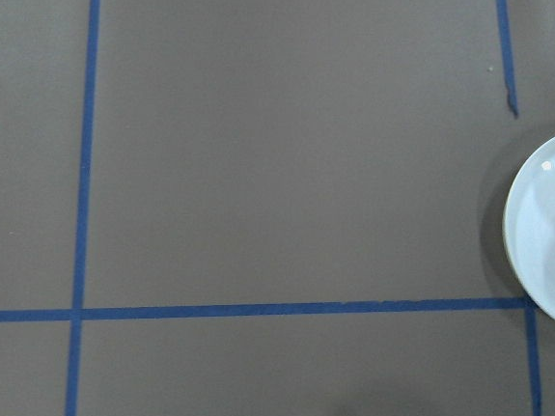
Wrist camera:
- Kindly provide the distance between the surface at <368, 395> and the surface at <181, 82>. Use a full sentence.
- The straight-line distance between the surface at <368, 395> and the surface at <181, 82> is 12.6 in.
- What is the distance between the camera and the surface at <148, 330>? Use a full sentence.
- Along the camera's viewing axis, the surface at <148, 330> is 14.9 in out.
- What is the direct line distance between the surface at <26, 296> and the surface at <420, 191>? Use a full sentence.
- The distance separating the surface at <26, 296> and the surface at <420, 191> is roughly 14.0 in.
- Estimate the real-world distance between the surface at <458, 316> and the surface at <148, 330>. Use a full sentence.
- The straight-line distance between the surface at <458, 316> and the surface at <148, 330> is 10.5 in.
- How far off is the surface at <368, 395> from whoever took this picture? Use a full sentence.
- The distance from the camera to the surface at <368, 395> comes out to 14.9 in.
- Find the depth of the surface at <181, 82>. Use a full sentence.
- From the lens, the surface at <181, 82> is about 16.2 in away.
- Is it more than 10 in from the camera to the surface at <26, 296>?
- yes
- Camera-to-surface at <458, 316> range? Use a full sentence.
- The surface at <458, 316> appears at a camera distance of 15.4 in.
